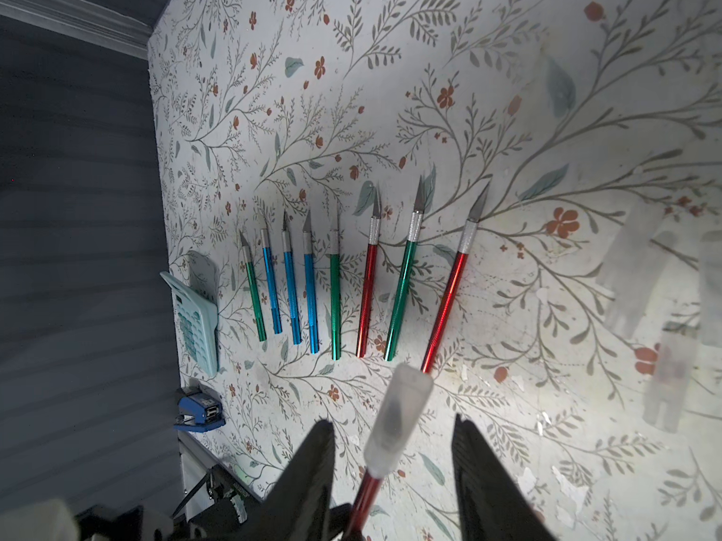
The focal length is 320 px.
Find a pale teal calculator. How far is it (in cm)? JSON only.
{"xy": [196, 311], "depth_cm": 46.5}
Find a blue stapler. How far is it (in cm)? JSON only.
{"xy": [199, 407], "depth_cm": 49.1}
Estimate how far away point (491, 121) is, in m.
0.191
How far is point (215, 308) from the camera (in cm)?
47.6
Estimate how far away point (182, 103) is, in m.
0.507
